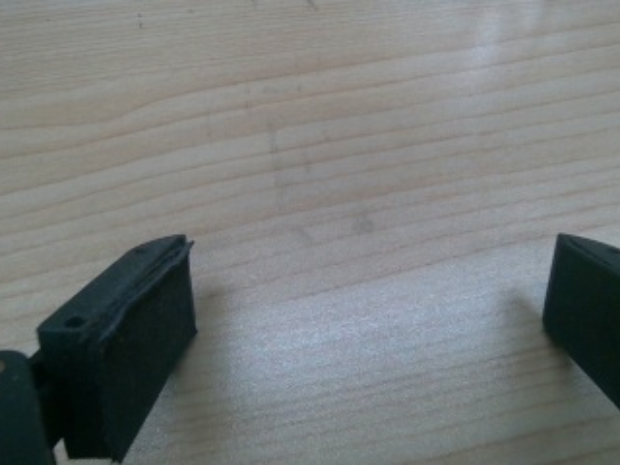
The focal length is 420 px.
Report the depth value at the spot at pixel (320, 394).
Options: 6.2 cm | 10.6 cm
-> 10.6 cm
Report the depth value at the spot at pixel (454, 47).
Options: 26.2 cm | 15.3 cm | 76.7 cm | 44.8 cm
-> 15.3 cm
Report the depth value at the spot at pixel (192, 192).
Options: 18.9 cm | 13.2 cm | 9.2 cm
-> 13.2 cm
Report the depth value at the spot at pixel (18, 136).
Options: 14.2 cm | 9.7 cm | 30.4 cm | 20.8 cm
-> 14.2 cm
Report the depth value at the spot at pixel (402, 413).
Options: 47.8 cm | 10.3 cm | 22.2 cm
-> 10.3 cm
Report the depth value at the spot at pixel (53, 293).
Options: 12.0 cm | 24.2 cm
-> 12.0 cm
